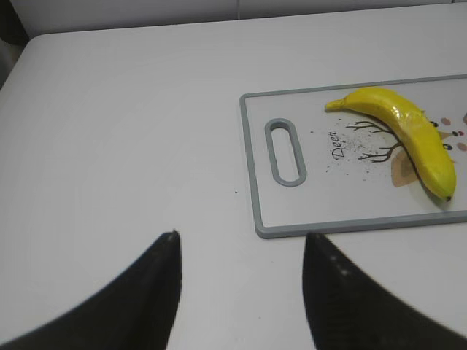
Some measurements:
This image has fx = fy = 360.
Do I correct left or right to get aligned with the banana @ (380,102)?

right

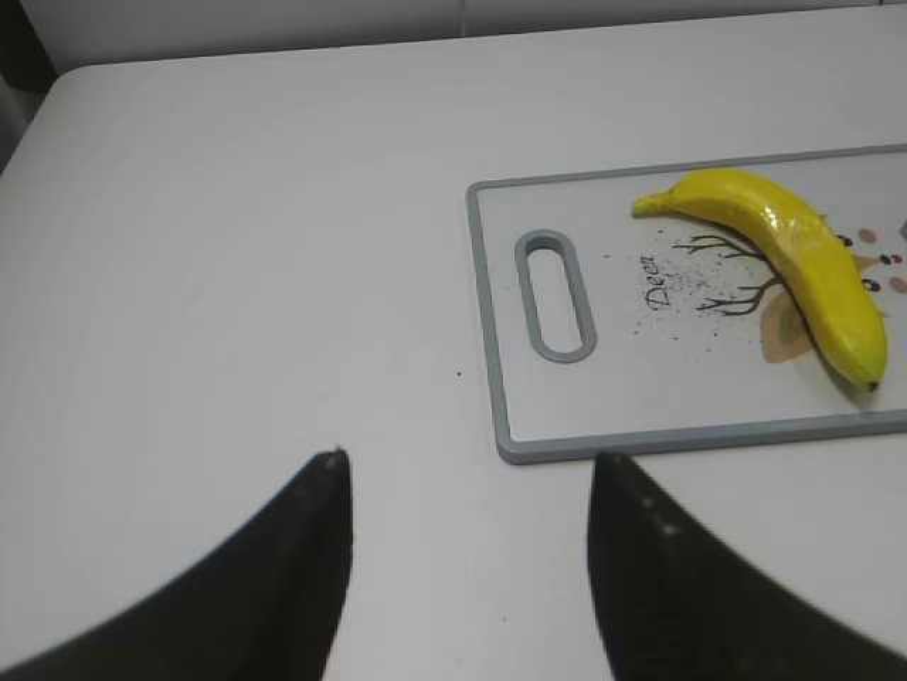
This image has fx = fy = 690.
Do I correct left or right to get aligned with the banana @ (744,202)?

right

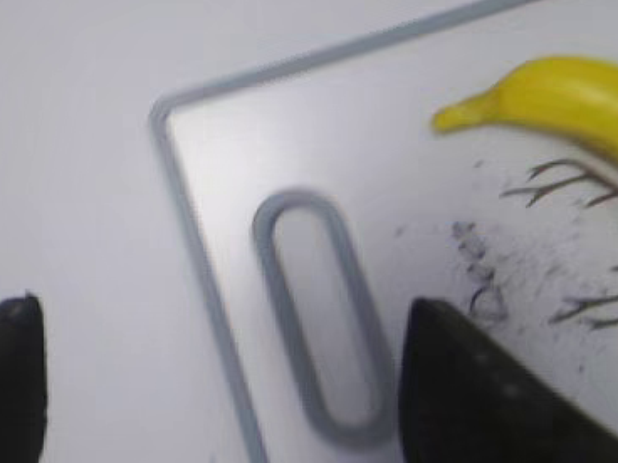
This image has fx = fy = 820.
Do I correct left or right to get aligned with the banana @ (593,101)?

right

